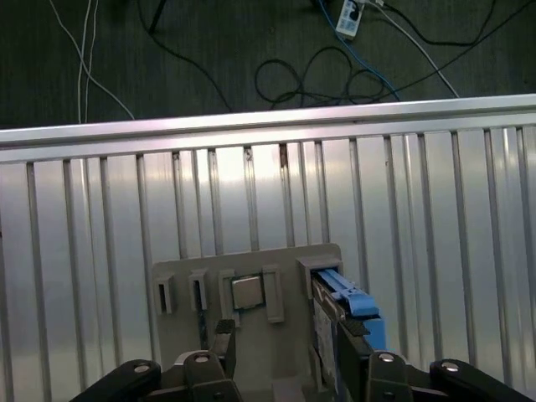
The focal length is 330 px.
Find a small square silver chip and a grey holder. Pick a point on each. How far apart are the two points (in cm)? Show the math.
Small square silver chip: at (246, 292), depth ~ 35.3 cm
Grey holder: at (289, 260), depth ~ 36.4 cm
Gap across the image ~ 5.6 cm
Depth gap = 36.4 - 35.3 = 1.1 cm
Total distance = sqrt(gap across the image**2 + depth gap**2) = sqrt(5.6**2 + 1.1**2) = 5.7 cm
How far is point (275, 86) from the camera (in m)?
1.220
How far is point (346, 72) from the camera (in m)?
1.233
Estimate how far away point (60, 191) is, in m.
0.364
